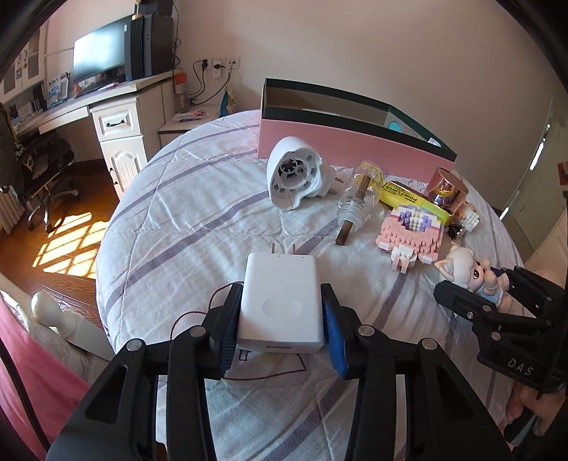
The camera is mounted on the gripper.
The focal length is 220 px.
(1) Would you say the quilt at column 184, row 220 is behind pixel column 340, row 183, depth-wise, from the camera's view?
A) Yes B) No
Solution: B
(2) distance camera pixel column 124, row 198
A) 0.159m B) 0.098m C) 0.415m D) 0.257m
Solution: A
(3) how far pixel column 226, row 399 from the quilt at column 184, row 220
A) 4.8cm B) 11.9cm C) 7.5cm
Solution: B
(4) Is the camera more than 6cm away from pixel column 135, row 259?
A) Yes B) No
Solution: A
